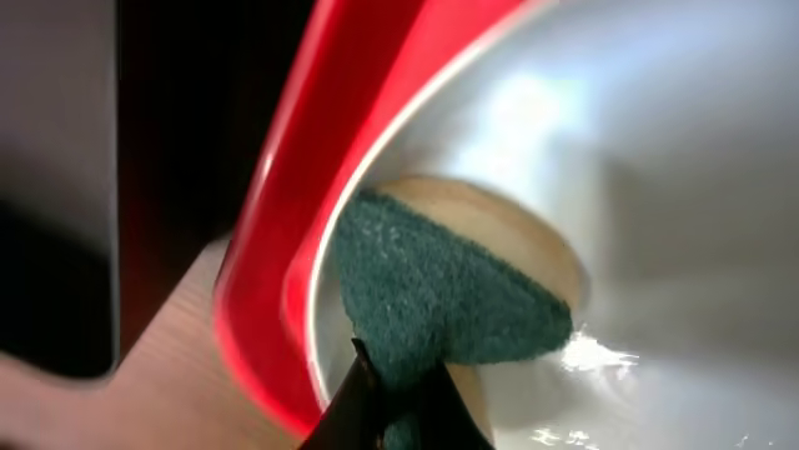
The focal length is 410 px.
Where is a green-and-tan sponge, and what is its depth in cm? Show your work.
Location: (442, 305)
Opposite edges: (392, 389), (473, 242)
Size in pixels = sqrt((473 - 392)**2 + (389 - 242)**2) = 168 px
Actual size ~ 3.1 cm
Distance = focal length * actual size / size in pixels = 410 * 3.1 / 168 = 7.6 cm
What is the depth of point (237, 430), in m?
0.173
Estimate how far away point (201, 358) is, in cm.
15.2
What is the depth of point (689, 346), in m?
0.095
